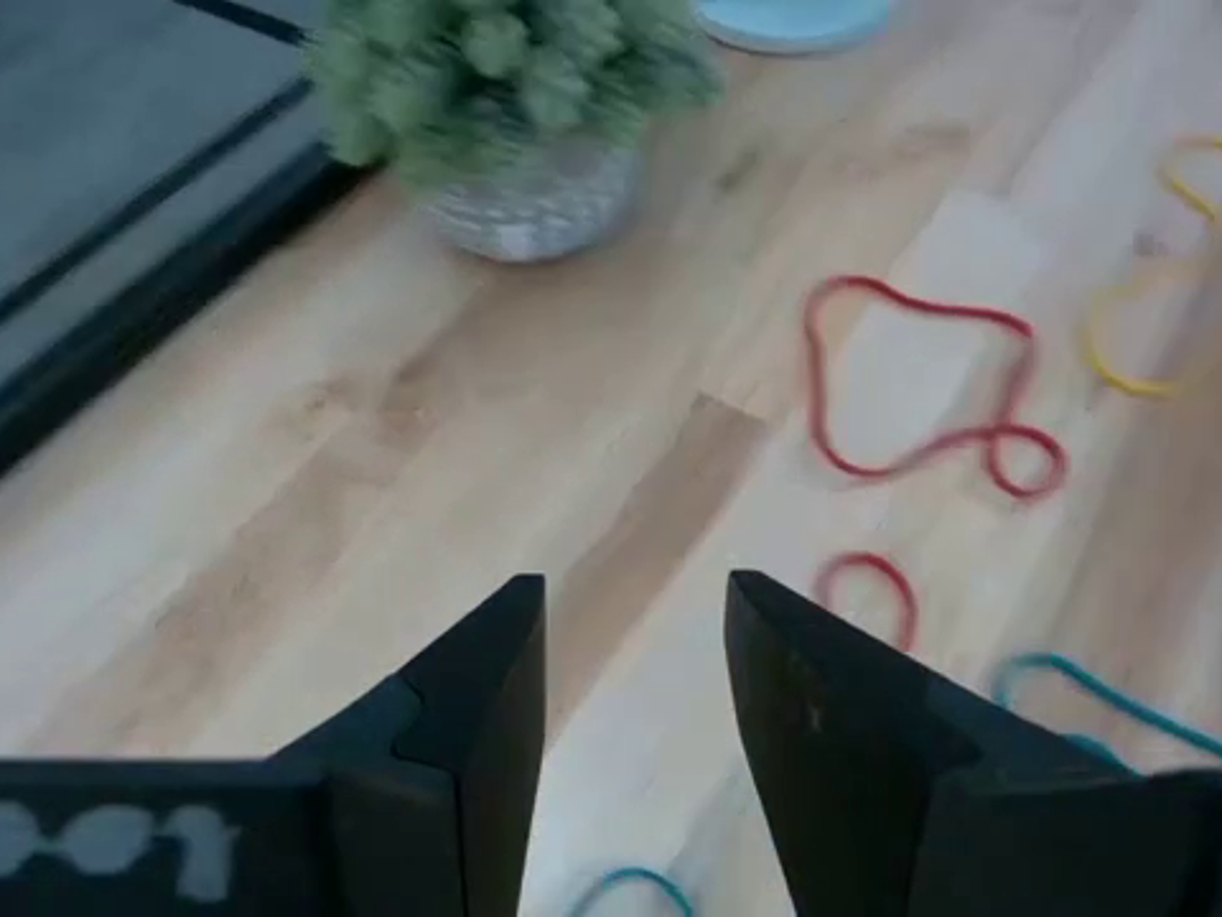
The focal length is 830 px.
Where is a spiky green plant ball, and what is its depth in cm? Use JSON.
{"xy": [456, 80], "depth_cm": 25.5}
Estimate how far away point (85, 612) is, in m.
0.27
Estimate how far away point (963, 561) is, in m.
0.25
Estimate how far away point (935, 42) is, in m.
0.40
